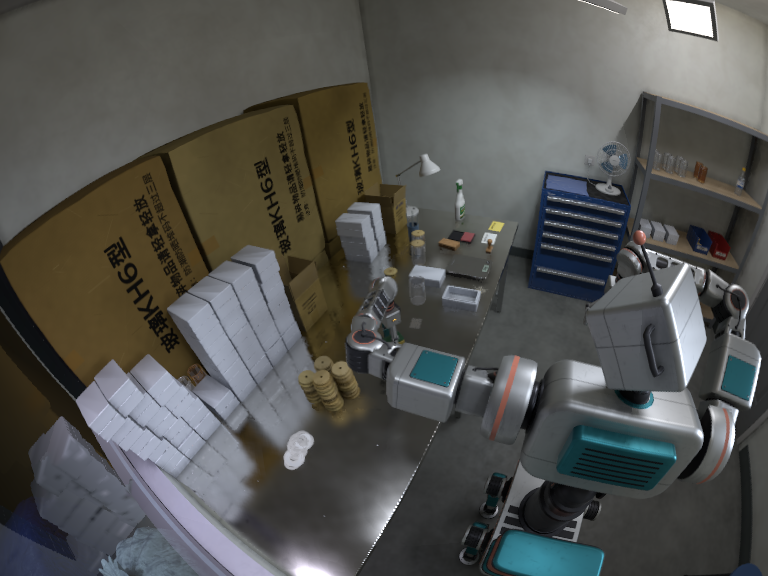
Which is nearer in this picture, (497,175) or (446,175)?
(497,175)

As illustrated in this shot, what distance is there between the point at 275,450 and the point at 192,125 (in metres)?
1.584

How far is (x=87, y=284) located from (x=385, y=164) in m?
2.834

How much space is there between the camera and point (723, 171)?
149.0cm

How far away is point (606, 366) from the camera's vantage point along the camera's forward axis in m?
0.487

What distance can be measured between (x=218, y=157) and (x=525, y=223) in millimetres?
2567

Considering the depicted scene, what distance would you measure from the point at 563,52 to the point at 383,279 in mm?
2259

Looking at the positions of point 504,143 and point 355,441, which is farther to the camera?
point 504,143

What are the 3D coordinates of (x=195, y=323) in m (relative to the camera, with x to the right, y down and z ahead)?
(-0.590, 0.111, 0.911)

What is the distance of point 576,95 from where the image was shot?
1.898 metres

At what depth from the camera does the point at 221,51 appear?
4.401 feet

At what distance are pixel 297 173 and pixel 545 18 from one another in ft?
7.046

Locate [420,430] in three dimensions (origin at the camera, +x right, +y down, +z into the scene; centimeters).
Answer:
(11.9, 46.4, 100.0)

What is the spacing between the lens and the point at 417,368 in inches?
28.23

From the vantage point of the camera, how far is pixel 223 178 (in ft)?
3.758

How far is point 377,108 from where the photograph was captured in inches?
109.06

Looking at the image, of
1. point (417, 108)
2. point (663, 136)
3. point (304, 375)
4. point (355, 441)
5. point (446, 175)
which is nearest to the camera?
point (355, 441)

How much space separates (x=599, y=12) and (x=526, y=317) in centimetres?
244.2

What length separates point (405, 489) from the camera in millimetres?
844

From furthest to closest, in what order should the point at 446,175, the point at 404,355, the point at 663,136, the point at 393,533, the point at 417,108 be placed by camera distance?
the point at 446,175 > the point at 417,108 > the point at 663,136 > the point at 393,533 > the point at 404,355

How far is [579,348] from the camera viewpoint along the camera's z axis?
2.042 metres

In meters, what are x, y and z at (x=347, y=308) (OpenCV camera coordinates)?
(-0.171, 0.096, 1.530)

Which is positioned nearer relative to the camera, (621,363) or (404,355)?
(621,363)
